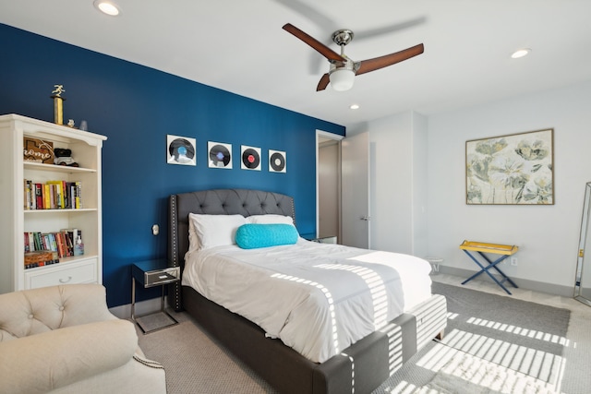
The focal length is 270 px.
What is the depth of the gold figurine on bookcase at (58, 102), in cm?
217.0
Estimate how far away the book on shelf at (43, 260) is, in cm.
199.3
